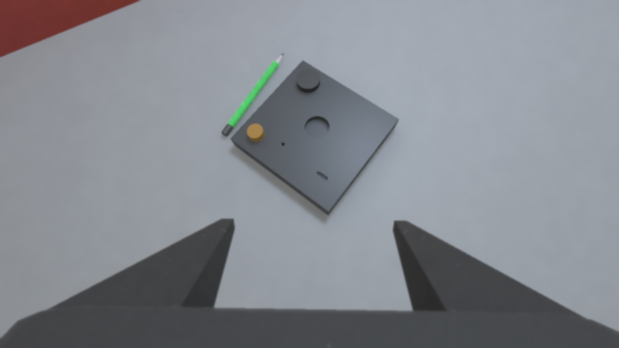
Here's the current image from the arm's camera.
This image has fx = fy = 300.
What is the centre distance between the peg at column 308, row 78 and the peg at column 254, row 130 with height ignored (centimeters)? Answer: 9.7 centimeters.
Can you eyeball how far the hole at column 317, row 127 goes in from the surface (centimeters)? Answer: 0.8 centimeters.
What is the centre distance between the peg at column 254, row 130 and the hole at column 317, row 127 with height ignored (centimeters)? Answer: 7.4 centimeters.
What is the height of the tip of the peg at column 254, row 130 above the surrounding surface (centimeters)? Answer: 1.1 centimeters.
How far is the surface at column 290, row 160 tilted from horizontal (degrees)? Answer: 0 deg.
